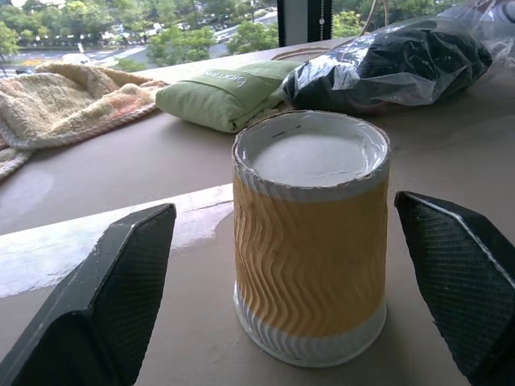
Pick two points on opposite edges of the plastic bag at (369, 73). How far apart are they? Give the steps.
Real size ≈ 19.1 cm
Opposite edges: (284, 91), (486, 49)
Size in pixels = √((486 − 284)² + (91 − 49)²) = 206 px
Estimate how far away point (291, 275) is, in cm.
9.8
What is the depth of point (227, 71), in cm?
33.4
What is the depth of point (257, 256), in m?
0.103
